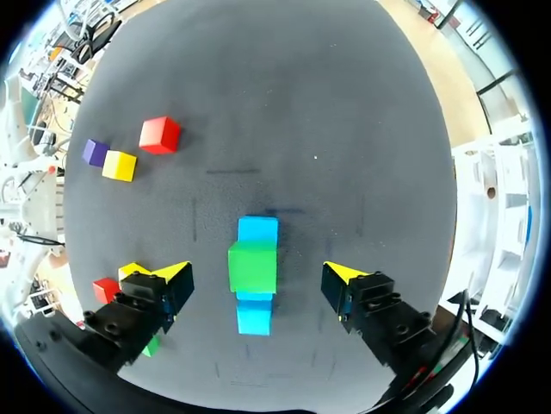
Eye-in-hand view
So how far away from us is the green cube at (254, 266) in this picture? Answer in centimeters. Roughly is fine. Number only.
11
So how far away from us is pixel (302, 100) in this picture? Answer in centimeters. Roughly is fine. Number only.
16
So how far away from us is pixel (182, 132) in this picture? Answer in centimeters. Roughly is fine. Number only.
17
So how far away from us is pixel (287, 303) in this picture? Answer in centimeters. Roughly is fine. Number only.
16
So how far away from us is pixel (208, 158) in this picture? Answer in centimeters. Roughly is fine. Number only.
17
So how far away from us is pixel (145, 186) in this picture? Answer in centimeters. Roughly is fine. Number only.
17
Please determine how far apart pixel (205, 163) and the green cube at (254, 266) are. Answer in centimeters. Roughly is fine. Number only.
11
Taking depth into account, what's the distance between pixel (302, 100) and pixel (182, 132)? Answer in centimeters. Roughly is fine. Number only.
13
